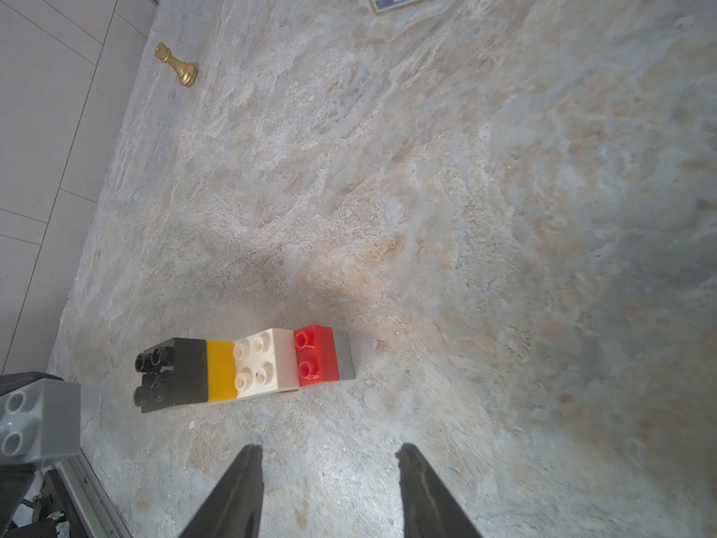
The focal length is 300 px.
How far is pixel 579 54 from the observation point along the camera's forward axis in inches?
7.17

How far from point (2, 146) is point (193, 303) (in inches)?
19.03

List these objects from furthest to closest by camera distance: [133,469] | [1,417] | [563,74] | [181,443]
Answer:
[133,469]
[181,443]
[563,74]
[1,417]

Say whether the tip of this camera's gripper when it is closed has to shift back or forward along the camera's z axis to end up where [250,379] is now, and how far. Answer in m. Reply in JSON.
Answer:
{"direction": "forward", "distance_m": 0.073}

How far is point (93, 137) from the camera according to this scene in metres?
0.54

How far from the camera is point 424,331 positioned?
186 millimetres

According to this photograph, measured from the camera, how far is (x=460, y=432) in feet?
0.54

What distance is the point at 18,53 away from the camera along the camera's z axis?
45.3 cm

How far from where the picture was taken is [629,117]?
16.5cm

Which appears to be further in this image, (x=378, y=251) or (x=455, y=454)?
(x=378, y=251)

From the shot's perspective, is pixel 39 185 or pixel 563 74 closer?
pixel 563 74

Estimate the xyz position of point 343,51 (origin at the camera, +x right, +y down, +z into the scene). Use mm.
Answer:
(-16, -176, 273)

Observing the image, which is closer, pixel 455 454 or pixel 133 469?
pixel 455 454

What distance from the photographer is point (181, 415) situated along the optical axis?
277 mm

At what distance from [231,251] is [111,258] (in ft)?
0.96

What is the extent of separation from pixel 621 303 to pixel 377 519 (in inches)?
6.46

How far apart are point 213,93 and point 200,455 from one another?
385 millimetres

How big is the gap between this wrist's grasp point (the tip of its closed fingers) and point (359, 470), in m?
0.11

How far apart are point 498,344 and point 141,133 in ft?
1.89

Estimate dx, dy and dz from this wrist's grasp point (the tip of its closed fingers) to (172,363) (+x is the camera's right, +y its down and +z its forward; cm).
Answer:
(-8.8, -0.9, 5.4)

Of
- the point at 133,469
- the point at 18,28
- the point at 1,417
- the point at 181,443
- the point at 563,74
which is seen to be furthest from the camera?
the point at 18,28

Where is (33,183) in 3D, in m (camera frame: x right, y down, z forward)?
(-0.567, -0.141, 0.475)

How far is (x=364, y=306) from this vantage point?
0.21 metres

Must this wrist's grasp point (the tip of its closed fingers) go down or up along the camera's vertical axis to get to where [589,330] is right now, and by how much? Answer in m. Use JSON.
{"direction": "up", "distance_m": 0.028}

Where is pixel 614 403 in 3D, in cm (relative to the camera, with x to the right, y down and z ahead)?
(11.1, 5.5, 14.2)

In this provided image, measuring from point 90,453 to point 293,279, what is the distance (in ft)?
1.24

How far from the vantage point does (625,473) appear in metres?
0.14
